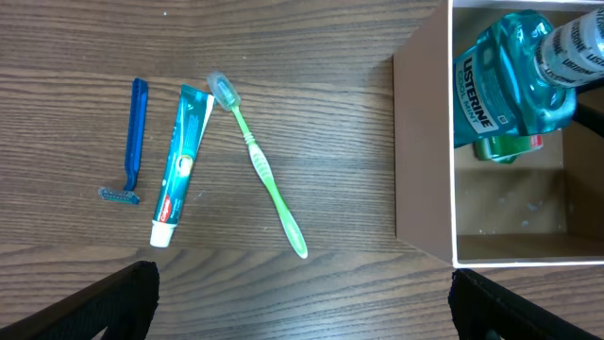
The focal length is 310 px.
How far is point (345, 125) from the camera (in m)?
0.302
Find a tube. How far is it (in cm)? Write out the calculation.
Position in the image: (195, 103)
Opposite edges: (164, 246), (198, 90)
Size in pixels = sqrt((198 - 164)**2 + (246 - 90)**2) = 160 px
True size ~ 14.2 cm
Depth = focal length * true size / size in pixels = 310 * 14.2 / 160 = 27.5 cm
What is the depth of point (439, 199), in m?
0.220
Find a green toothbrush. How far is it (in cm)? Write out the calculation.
Position in the image: (221, 86)
Opposite edges: (214, 72), (307, 252)
Size in pixels = sqrt((307 - 214)**2 + (252 - 72)**2) = 203 px
True size ~ 18.6 cm
Depth = focal length * true size / size in pixels = 310 * 18.6 / 203 = 28.4 cm
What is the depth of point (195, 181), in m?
0.288
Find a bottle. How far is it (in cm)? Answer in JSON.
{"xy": [529, 60], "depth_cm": 17.3}
